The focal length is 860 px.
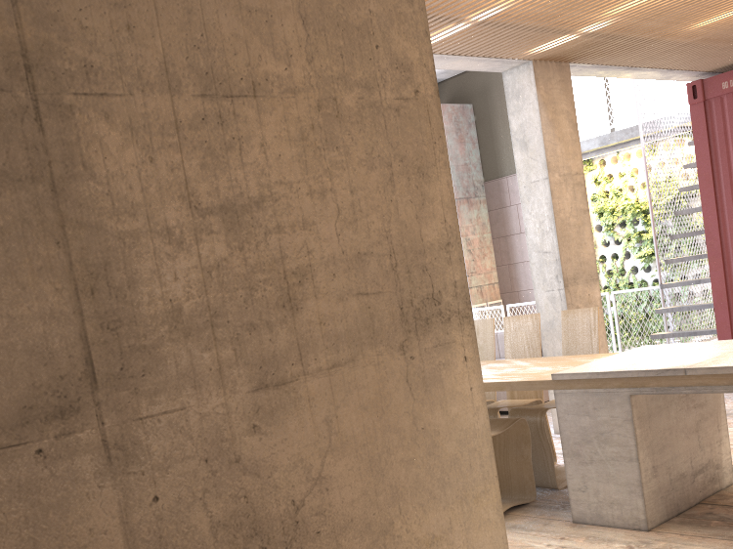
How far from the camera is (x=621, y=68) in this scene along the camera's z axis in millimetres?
8568

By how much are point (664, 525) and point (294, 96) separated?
10.6ft

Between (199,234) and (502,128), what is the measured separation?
13219 millimetres

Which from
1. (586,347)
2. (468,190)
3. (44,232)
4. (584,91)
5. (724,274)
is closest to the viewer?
(44,232)

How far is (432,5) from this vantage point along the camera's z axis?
5629 millimetres

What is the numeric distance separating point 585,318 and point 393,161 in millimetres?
3411

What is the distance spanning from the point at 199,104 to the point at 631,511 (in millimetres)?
3332

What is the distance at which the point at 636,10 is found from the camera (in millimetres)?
6607

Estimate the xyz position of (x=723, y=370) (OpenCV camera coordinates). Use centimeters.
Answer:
(177, 48, 424)

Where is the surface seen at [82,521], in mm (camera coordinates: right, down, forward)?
(-814, 703, 2377)

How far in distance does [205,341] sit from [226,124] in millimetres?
714

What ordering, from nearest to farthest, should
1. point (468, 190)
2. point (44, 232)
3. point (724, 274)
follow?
point (44, 232)
point (724, 274)
point (468, 190)

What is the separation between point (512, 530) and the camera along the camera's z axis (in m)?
5.06

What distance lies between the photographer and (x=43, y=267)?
242 cm

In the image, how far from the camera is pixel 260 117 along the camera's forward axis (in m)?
2.97

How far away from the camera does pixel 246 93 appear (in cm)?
295

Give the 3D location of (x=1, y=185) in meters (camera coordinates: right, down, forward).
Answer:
(-0.99, -0.24, 2.38)

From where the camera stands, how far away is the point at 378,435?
313 centimetres

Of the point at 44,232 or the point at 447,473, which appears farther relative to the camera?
the point at 447,473

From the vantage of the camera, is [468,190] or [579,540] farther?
[468,190]

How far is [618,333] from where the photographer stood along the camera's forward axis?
1176 cm

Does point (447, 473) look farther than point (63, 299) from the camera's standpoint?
Yes

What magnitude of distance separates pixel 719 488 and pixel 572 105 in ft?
12.8
